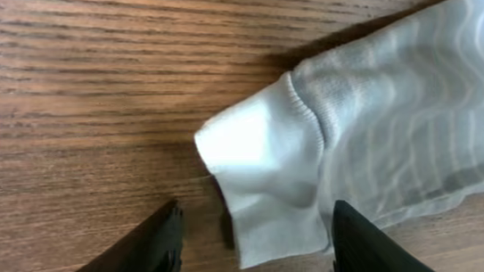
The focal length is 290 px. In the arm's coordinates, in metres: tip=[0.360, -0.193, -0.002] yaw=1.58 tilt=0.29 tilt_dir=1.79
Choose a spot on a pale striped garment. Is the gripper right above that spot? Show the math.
Pale striped garment: pixel (397, 128)
Going straight down, the gripper lands at: (251, 201)
Offset right in the picture ~ 0.057 m
Offset up in the picture ~ 0.020 m
Picture right, in the arm's axes = (cos(yaw), sin(yaw)) = (cos(1.58), sin(1.58)) = (-0.009, 1.000)
Picture up, in the arm's axes = (-sin(yaw), cos(yaw)) = (-1.000, -0.009)
Move = offset right * picture right + offset up * picture up = 0.057 * (-0.009, 1.000) + 0.020 * (-1.000, -0.009) = (-0.021, 0.057) m
Target = tip + move = (0.360, -0.193) + (-0.021, 0.057) = (0.339, -0.136) m
Length of the move = sqrt((-0.021)**2 + 0.057**2) = 0.061 m
Lined up (within 0.02 m)? 0.061 >= 0.02, so no
